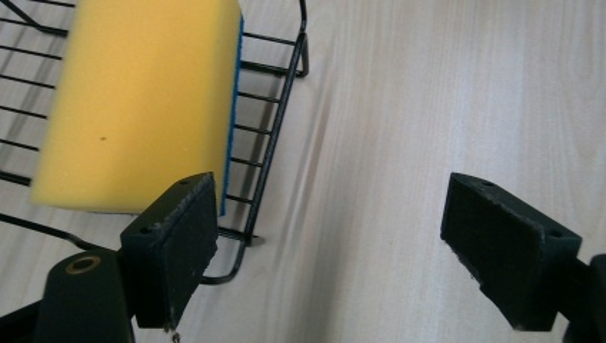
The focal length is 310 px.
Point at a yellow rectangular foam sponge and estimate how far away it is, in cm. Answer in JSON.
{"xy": [142, 119], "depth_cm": 12.1}
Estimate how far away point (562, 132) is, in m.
0.180
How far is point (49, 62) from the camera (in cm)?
21.3
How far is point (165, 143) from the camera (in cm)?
11.9
